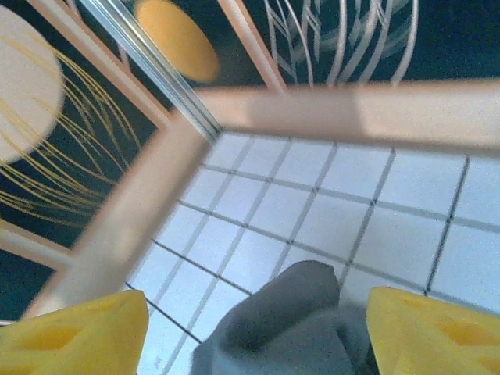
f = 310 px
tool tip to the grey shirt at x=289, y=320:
27.8 centimeters.
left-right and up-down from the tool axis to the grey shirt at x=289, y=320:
Right 4.2 centimeters, down 21.2 centimeters.
